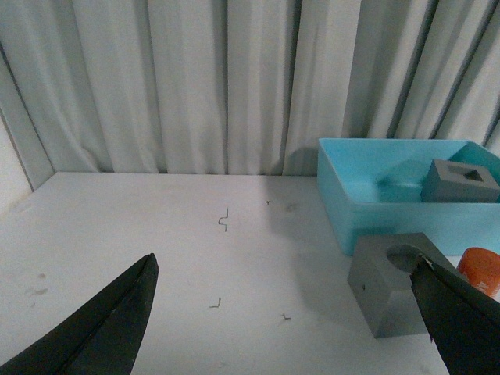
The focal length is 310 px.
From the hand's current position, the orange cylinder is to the right.
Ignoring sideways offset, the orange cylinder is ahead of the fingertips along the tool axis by 189 mm.
